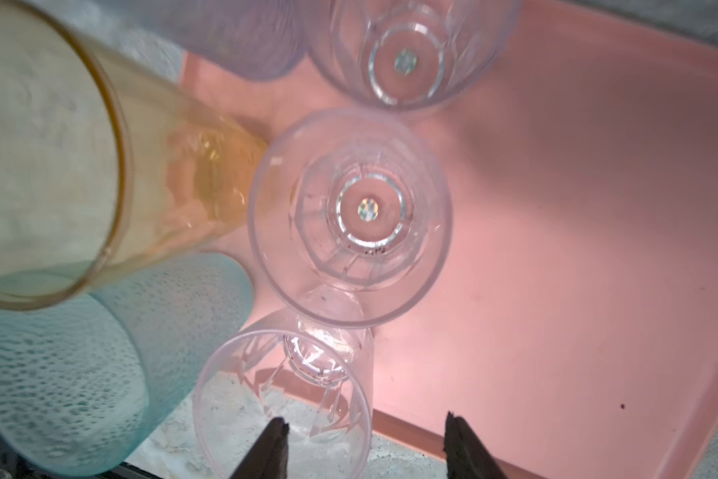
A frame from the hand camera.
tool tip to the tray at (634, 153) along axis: 136 mm
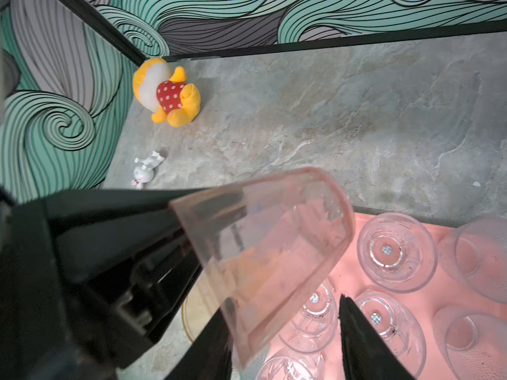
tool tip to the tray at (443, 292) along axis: 140 mm
